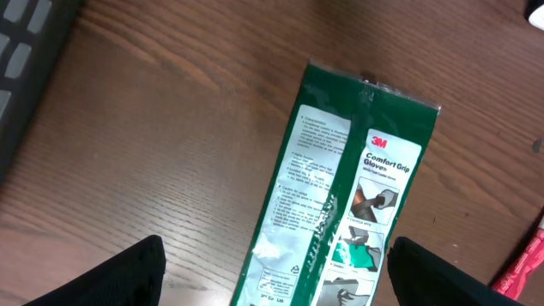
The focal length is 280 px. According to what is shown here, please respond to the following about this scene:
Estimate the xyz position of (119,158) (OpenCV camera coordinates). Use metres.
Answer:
(-0.141, 0.005, 0.258)

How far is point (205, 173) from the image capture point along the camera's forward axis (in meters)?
0.27

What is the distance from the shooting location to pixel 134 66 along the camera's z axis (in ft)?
0.84

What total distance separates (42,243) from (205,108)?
0.19 meters

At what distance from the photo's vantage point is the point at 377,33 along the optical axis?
27.6 cm

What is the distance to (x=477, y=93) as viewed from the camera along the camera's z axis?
0.29 metres

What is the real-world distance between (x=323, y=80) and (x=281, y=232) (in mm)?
151

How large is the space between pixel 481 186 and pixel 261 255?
24.5cm

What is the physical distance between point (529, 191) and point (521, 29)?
0.572ft

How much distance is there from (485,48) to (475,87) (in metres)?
0.04

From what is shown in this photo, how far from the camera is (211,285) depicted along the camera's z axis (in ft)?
0.89

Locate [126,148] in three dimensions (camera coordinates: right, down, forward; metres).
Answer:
(-0.134, -0.004, 0.258)

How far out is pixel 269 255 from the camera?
26.4 centimetres

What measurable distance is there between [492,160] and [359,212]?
0.535 ft

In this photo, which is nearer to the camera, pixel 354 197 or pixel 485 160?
pixel 354 197

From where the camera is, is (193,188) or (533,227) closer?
(193,188)

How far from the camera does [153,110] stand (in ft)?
0.85

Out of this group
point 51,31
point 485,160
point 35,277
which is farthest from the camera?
point 485,160

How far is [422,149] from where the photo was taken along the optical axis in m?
0.27

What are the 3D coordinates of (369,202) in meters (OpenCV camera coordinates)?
(0.094, 0.048, 0.266)

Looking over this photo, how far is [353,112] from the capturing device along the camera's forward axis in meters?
0.26

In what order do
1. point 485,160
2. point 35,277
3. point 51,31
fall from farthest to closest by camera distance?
point 485,160 → point 35,277 → point 51,31

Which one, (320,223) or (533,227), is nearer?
(320,223)
